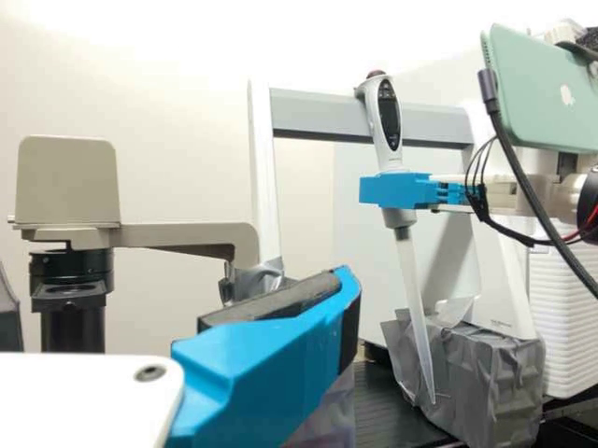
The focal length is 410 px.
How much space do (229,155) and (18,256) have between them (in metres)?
0.535

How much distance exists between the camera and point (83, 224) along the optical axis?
0.308 metres

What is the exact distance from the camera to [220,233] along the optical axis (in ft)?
1.167

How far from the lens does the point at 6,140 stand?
919 millimetres

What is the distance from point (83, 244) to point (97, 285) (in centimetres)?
3.2

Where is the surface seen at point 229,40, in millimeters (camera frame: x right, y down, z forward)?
(-184, -485, 1083)

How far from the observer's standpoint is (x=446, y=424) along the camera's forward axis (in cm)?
45.9

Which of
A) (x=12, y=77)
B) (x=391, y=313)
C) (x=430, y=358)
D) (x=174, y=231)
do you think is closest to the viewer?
(x=174, y=231)

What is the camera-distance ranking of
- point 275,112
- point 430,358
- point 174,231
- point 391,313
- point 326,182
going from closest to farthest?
point 174,231 → point 275,112 → point 430,358 → point 391,313 → point 326,182

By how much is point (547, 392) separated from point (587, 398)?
0.500 feet

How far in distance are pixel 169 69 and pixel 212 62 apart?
11.1cm

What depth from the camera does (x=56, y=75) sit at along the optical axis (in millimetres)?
953

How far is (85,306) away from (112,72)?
888 mm

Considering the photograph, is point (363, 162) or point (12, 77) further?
point (12, 77)

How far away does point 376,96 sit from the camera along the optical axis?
439 mm

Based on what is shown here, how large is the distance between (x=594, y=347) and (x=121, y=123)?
1.009m

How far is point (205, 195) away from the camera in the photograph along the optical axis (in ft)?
3.477

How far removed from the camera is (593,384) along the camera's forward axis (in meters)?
0.495

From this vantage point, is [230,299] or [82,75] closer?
[230,299]

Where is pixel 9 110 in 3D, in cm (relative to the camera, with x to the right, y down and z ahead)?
(-64.6, -25.5, 92.1)

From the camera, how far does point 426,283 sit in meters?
0.583

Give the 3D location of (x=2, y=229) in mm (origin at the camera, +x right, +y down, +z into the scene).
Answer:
(-657, 11, 914)

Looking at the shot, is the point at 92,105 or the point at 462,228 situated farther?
the point at 92,105
